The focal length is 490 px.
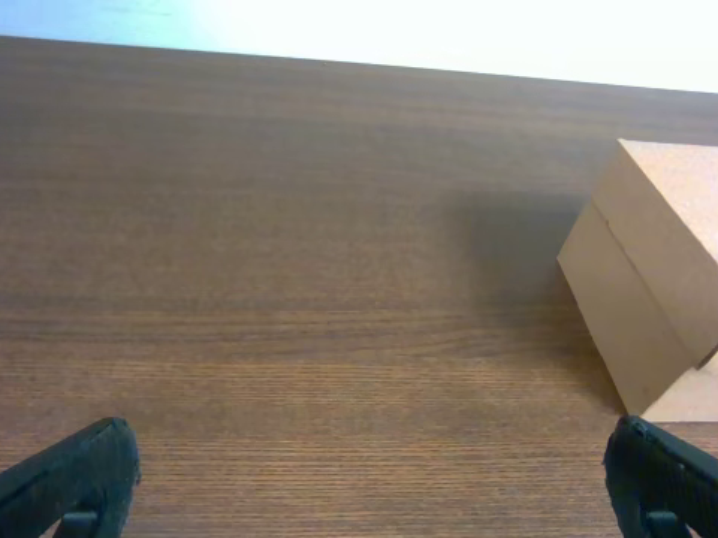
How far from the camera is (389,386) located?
0.878ft

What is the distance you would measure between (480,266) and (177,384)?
8.26 inches

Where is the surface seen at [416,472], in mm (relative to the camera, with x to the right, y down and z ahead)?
(28, 99, 234)

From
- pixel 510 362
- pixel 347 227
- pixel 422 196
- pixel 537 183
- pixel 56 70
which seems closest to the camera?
pixel 510 362

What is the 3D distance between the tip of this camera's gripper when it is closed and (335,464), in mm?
152

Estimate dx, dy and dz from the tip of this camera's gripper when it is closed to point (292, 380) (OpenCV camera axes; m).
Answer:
(-0.039, 0.026, 0.170)

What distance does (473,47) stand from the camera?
57.1 centimetres

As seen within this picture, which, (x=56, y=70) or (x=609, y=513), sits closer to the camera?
(x=609, y=513)

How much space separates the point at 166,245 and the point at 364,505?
0.211m

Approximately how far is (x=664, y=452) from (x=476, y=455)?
17.9 cm

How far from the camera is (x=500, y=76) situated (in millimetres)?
589

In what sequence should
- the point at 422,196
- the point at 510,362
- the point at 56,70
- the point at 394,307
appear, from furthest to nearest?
the point at 56,70 → the point at 422,196 → the point at 394,307 → the point at 510,362

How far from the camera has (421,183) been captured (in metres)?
0.409

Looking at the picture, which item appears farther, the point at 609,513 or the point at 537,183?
the point at 537,183

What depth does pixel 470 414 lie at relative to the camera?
0.848 feet

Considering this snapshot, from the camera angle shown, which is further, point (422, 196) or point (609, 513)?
point (422, 196)

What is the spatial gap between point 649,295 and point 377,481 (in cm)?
17.0

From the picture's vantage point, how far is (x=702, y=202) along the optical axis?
24.0cm

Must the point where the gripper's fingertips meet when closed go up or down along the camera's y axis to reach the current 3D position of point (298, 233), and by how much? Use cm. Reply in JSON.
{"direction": "up", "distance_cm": 5.9}

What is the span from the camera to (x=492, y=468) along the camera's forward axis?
0.238m

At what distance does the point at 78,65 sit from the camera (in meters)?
0.507

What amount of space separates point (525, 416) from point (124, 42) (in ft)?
1.864

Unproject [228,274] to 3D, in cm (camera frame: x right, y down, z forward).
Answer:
(-8.4, 0.3, 31.6)

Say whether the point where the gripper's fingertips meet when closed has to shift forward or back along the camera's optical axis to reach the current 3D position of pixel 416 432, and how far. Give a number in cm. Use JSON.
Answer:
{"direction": "forward", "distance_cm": 15.4}

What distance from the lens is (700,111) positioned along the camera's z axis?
57.1 centimetres

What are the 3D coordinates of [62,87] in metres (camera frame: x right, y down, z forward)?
(-0.283, -0.174, 0.471)

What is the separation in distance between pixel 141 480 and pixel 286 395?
0.250ft
